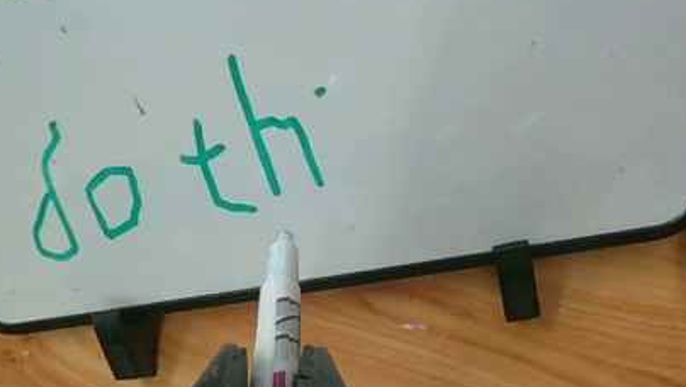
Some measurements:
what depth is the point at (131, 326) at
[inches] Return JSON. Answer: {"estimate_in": 11.5}
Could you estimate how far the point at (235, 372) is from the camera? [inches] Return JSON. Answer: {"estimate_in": 4.8}
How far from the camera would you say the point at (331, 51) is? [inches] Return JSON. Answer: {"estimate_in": 9.7}
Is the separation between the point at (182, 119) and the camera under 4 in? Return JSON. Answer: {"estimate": false}
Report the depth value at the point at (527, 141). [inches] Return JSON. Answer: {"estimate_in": 9.9}
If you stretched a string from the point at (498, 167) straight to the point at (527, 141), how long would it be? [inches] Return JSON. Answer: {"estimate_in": 0.5}
